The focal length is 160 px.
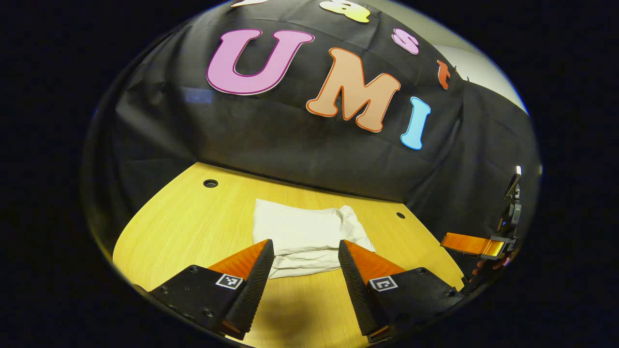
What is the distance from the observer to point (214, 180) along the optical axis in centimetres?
47.5

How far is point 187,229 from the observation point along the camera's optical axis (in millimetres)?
260

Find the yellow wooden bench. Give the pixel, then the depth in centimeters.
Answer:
(193, 227), 27.3 centimeters

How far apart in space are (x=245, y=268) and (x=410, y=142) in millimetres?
747

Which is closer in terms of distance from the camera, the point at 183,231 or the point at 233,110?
the point at 183,231

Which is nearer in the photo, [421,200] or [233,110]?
[233,110]

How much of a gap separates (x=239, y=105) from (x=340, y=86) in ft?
1.045

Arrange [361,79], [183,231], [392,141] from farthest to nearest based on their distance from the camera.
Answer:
[392,141]
[361,79]
[183,231]

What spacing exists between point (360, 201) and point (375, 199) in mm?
136

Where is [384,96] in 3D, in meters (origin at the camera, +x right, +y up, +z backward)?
(0.271, 0.332, -0.440)

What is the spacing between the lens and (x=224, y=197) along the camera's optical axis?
0.420m

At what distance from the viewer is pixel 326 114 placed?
453 millimetres

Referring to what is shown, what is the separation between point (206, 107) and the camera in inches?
14.32

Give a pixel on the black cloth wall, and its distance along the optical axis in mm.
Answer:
(271, 140), 481 mm

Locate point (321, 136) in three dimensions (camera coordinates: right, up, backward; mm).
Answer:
(40, 155, -500)

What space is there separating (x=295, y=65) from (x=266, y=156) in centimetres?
35.2

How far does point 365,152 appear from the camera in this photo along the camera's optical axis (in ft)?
1.853

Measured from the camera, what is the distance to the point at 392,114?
492 millimetres

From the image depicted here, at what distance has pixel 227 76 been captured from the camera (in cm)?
31.5
